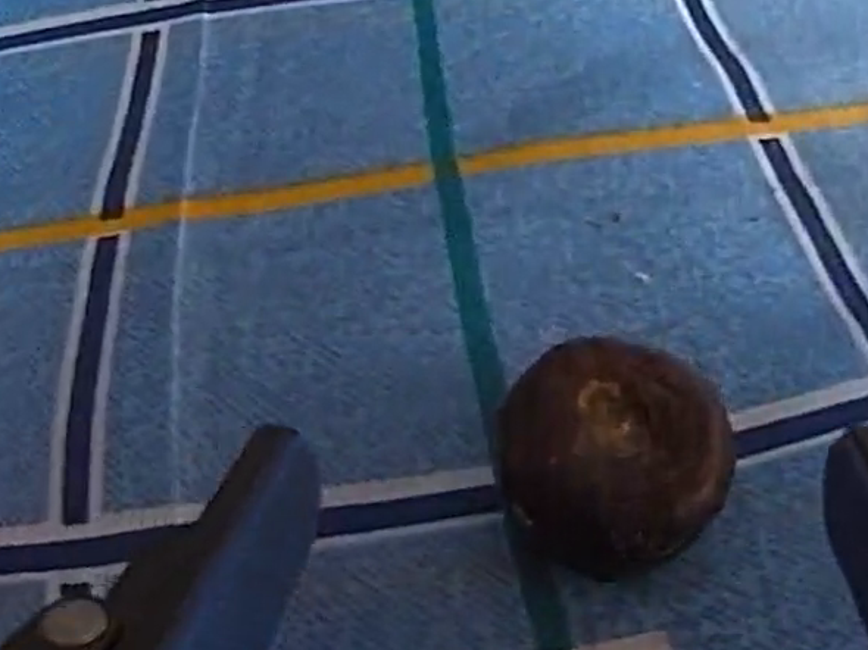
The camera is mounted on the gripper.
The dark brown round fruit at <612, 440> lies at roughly 5 inches from the camera.
